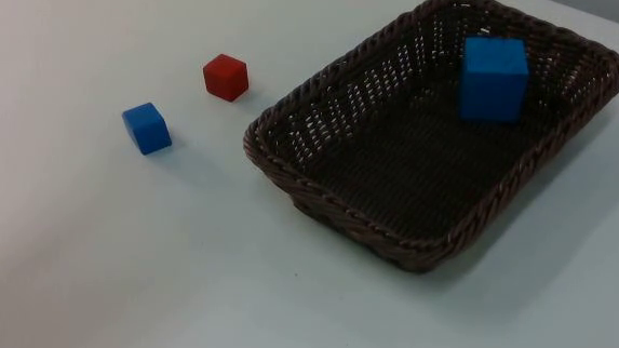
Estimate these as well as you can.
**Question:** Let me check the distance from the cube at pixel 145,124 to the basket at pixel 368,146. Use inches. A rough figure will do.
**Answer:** About 8in.

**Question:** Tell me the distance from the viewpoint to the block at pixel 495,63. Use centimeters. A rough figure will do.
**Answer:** About 55cm.

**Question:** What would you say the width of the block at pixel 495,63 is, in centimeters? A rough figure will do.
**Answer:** About 5cm.

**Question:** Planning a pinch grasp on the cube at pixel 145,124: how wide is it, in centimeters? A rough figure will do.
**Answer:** About 3cm.

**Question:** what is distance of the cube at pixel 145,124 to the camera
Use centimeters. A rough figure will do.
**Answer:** About 56cm.

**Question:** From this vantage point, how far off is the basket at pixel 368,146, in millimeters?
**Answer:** About 570mm.

